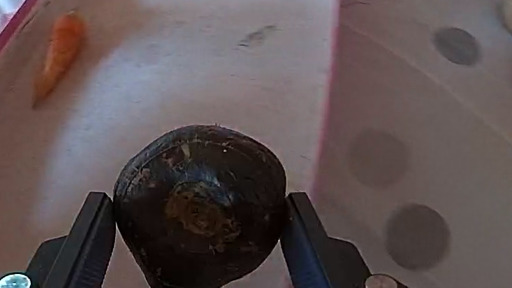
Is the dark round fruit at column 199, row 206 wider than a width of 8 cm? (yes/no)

no

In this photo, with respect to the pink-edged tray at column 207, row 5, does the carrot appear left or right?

left

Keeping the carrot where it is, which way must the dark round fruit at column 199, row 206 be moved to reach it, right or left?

left

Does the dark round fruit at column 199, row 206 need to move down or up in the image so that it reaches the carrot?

up

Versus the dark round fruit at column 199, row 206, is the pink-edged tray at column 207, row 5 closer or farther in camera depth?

farther

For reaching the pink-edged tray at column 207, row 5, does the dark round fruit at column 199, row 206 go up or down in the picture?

up

